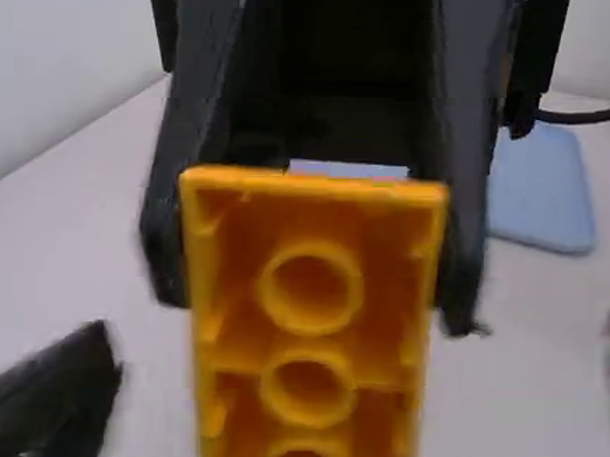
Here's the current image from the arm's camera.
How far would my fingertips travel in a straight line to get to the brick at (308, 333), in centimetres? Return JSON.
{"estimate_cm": 2.8}

